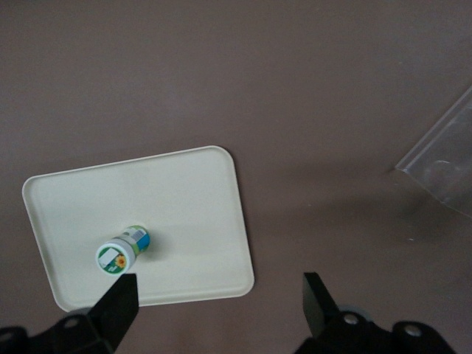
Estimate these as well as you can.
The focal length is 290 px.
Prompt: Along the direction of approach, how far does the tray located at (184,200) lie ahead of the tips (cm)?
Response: Approx. 33.1 cm.

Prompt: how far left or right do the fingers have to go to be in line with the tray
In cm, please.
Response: My estimate is 8.6 cm to the left.

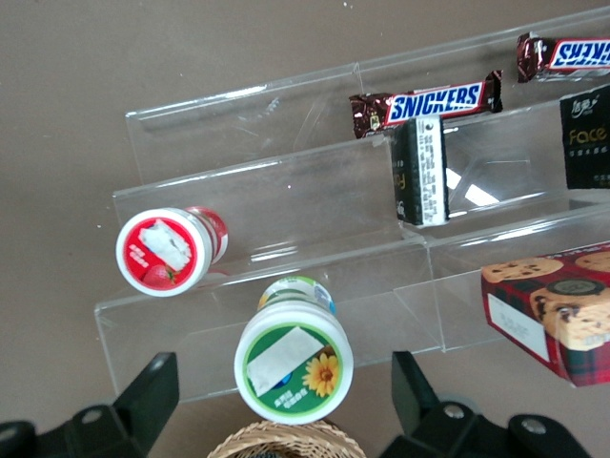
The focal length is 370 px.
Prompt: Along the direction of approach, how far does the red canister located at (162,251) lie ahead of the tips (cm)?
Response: Approx. 7.2 cm.

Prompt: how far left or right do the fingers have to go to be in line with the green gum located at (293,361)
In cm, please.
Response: My estimate is 0.2 cm to the right.

